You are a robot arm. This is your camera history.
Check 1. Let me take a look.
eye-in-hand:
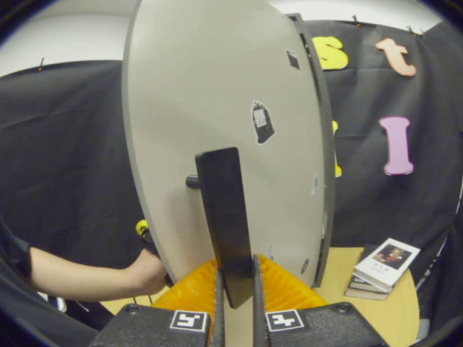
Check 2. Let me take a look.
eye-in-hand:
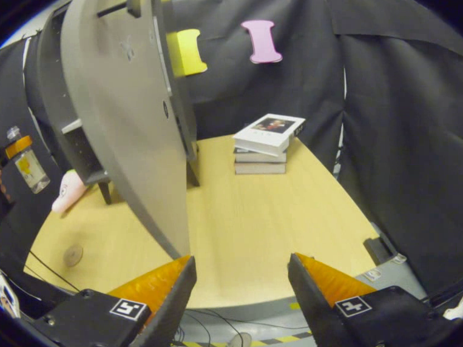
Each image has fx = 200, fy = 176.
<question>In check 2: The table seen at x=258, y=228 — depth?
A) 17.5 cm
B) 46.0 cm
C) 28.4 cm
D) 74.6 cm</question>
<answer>B)</answer>
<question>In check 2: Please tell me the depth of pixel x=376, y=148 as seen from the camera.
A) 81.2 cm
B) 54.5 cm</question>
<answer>A)</answer>
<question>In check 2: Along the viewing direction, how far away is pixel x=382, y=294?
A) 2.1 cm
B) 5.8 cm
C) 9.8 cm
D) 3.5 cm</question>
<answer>B)</answer>
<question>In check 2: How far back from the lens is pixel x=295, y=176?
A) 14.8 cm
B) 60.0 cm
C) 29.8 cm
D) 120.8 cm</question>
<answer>B)</answer>
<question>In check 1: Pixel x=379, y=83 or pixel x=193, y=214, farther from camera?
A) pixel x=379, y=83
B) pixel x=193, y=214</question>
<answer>A)</answer>
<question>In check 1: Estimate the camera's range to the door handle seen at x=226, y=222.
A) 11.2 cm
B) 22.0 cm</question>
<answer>A)</answer>
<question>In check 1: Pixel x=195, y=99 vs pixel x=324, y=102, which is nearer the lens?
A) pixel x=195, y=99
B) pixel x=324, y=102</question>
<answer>A)</answer>
